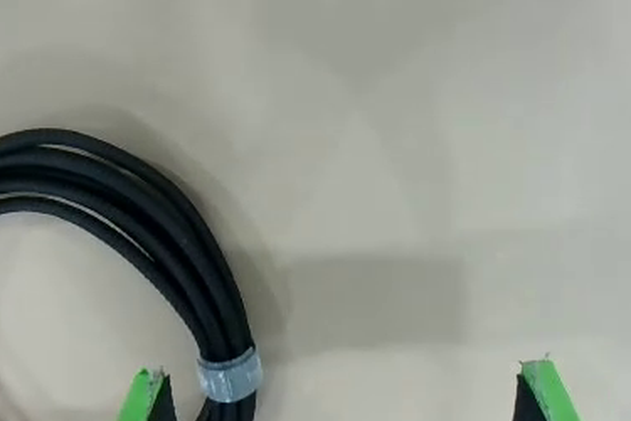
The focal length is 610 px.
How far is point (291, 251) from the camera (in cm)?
16.6
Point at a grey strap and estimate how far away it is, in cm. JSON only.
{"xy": [226, 383], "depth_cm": 16.1}
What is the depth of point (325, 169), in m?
0.160
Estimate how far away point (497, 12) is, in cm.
15.0
